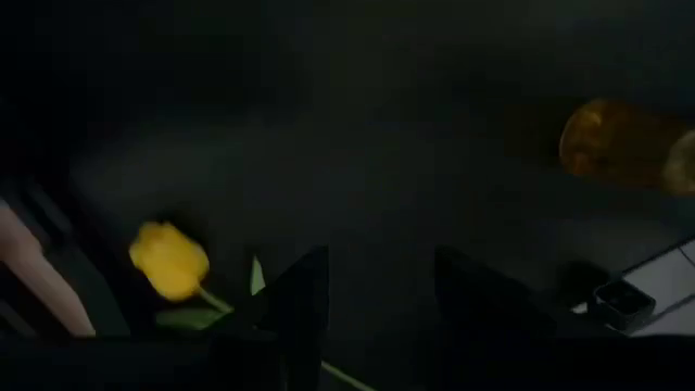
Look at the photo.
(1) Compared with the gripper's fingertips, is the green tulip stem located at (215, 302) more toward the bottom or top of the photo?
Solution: bottom
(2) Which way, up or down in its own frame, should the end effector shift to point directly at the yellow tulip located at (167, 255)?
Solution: down
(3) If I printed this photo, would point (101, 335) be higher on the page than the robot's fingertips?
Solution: no
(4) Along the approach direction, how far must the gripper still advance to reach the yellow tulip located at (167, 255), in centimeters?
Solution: about 10.8 centimeters
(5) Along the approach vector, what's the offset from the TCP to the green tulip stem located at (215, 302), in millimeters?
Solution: about 138 millimeters
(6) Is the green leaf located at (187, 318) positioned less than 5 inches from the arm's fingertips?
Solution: no
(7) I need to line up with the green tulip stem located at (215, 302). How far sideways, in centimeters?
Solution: 11.8 centimeters to the left
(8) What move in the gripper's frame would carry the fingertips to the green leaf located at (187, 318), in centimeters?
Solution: 13.9 centimeters to the left, 12.8 centimeters down, 13.0 centimeters forward
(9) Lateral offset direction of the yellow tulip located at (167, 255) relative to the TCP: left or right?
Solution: left
